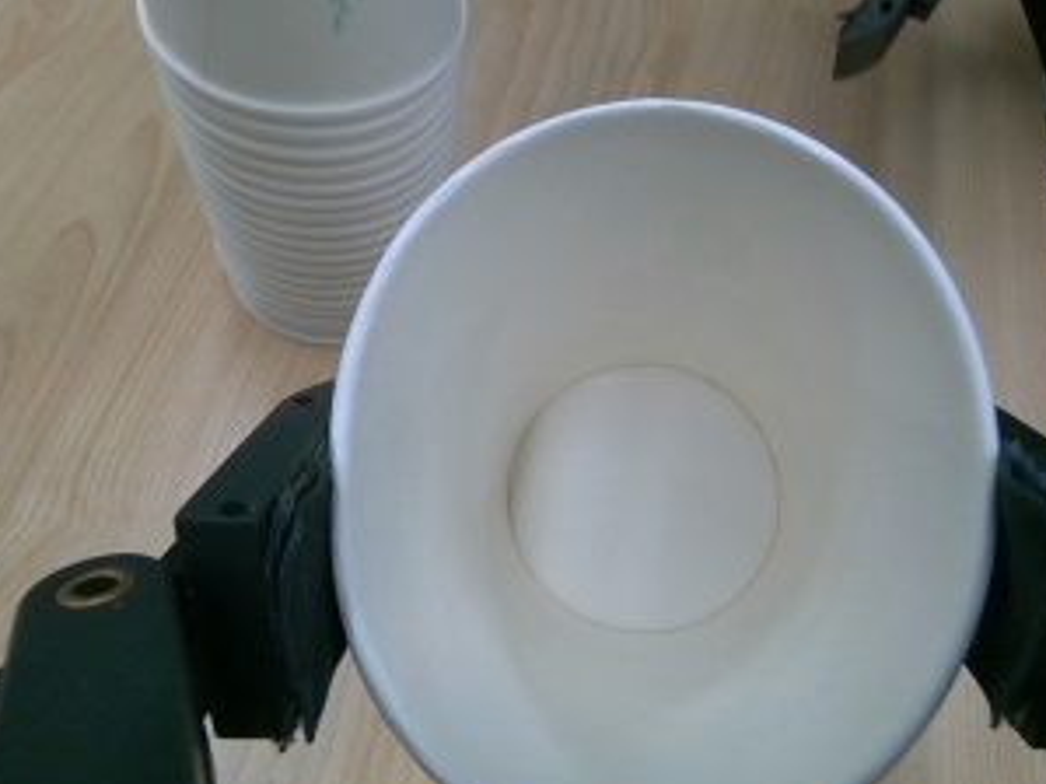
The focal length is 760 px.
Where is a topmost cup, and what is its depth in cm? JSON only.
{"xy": [295, 57], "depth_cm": 14.9}
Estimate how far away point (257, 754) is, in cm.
18.7
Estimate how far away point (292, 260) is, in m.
0.204
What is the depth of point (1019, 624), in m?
0.075
